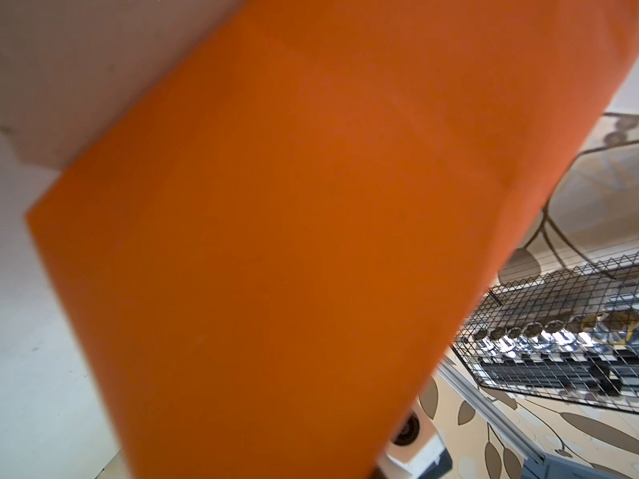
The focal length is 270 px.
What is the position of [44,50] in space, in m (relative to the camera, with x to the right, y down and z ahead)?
(-0.041, -0.026, 0.036)

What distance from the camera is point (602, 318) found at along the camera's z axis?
31.4 cm

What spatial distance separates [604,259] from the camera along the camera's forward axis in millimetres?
405

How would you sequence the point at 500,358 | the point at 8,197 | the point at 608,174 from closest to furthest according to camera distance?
1. the point at 8,197
2. the point at 608,174
3. the point at 500,358

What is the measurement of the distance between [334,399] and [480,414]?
1.068 m

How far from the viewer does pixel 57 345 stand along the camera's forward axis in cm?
8.9

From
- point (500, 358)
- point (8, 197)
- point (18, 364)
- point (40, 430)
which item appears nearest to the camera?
point (8, 197)

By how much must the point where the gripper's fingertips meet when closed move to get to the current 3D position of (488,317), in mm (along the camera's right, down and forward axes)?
(276, 65, 357)

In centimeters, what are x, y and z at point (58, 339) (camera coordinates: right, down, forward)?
(-9.3, 3.3, 8.6)

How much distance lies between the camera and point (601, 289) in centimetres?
34.5

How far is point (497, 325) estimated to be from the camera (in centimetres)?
41.9

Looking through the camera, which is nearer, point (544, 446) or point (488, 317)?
point (488, 317)

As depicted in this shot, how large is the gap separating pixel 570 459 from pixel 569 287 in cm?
72.9

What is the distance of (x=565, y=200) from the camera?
15.38 inches

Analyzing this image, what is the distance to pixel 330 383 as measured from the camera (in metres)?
0.063

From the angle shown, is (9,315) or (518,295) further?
(518,295)

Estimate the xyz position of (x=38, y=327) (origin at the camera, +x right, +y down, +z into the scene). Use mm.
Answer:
(-86, 25, 73)

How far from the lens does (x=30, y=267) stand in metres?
0.058

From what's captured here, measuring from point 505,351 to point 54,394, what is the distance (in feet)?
1.616

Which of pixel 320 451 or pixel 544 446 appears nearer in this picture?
pixel 320 451

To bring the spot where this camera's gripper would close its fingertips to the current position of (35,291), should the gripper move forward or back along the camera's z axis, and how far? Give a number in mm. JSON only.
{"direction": "back", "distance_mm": 30}

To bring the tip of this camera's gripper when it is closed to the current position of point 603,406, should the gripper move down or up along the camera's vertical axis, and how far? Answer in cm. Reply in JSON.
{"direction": "down", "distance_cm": 13.3}

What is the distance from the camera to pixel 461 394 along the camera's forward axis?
2.880ft

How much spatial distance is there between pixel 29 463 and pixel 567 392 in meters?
0.546

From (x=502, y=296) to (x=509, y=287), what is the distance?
0.026 meters

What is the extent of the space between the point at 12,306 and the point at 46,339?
2.9 centimetres

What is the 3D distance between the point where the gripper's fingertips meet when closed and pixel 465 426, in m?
1.001
